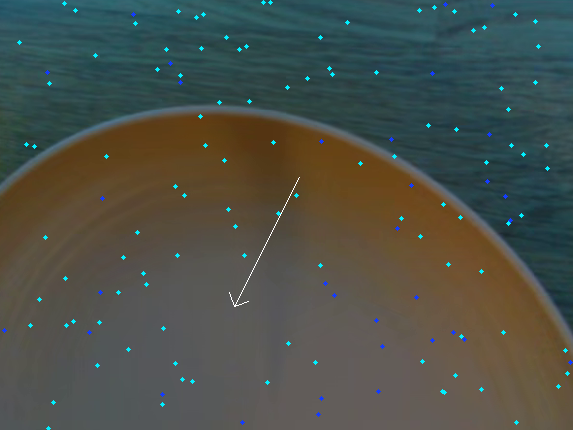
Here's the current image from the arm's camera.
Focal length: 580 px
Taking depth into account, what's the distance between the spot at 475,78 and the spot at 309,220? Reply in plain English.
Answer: The distance separating the spot at 475,78 and the spot at 309,220 is roughly 5.9 centimetres.
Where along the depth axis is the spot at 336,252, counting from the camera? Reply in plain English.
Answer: The distance from the camera to the spot at 336,252 is 16.5 centimetres.
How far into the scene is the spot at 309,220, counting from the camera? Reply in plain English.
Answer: The distance between the lens and the spot at 309,220 is 16.7 centimetres.
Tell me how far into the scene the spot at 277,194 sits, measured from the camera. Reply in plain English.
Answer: The estimated depth of the spot at 277,194 from the camera is 16.8 centimetres.
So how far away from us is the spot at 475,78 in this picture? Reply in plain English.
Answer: The spot at 475,78 is at a depth of 15.5 centimetres.
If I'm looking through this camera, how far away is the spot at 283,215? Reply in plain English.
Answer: The distance between the camera and the spot at 283,215 comes out to 16.9 centimetres.
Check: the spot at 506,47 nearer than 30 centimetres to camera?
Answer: Yes.
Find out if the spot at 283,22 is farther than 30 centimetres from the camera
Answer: No.
